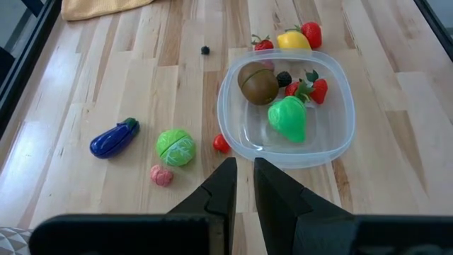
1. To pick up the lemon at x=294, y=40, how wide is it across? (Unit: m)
0.030 m
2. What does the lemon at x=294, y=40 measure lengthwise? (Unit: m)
0.048 m
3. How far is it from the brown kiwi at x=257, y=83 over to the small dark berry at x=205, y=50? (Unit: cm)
13.1 cm
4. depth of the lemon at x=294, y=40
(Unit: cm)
36.6 cm
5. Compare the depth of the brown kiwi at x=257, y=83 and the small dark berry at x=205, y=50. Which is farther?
The small dark berry
